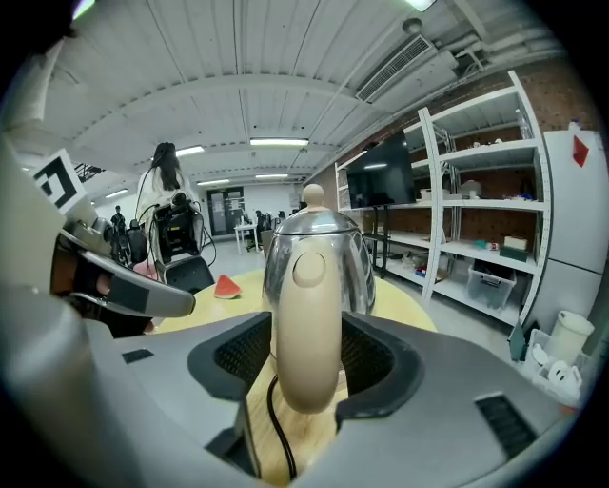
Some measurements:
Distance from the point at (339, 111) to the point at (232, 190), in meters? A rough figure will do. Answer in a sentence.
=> The point at (232, 190) and the point at (339, 111) are 4.43m apart.
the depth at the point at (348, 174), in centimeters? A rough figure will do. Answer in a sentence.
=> Measured from the camera, the point at (348, 174) is 210cm away.
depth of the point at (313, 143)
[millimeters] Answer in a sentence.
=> The distance between the lens and the point at (313, 143) is 3422mm.
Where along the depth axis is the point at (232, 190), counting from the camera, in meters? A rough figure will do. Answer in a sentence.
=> In this image, the depth of the point at (232, 190) is roughly 4.97m.
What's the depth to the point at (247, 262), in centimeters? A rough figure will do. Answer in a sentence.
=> The distance from the camera to the point at (247, 262) is 308cm.
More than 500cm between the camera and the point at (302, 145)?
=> No.
